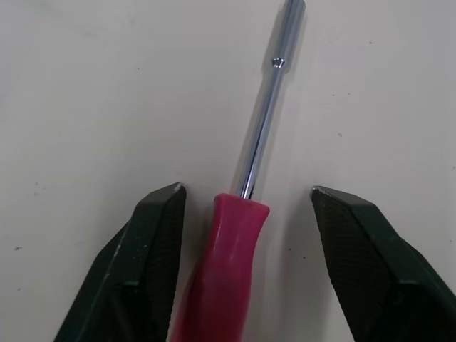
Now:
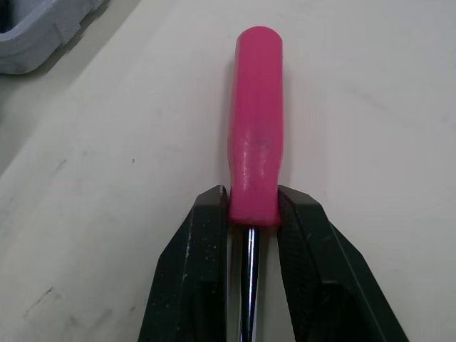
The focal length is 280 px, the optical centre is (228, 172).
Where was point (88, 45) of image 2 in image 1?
out of view
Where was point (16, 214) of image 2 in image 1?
out of view
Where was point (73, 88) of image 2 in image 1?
out of view
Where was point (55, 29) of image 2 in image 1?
out of view
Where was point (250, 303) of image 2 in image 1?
moved
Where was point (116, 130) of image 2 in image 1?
out of view
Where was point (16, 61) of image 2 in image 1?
out of view
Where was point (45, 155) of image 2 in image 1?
out of view
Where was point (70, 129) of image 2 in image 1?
out of view
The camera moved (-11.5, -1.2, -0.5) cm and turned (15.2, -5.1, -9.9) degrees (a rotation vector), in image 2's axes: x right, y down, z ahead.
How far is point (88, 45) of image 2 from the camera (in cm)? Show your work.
Match in image 1: out of view, so can't triangulate
Depth by eye ≈ 12.4 cm
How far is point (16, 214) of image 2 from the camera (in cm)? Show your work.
Match in image 1: out of view, so can't triangulate
Depth by eye ≈ 9.3 cm
